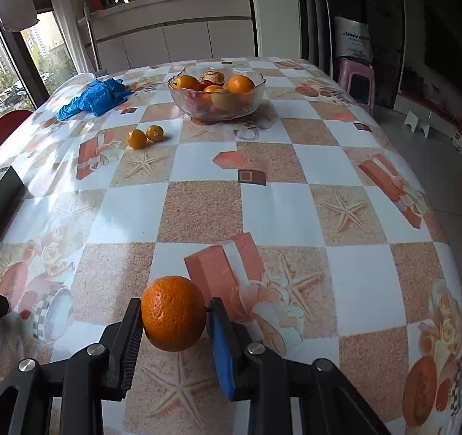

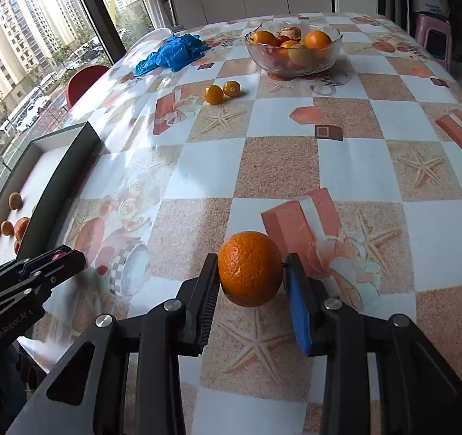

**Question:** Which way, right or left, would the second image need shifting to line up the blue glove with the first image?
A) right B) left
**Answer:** B) left

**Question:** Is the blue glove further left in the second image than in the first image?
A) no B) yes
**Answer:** A) no

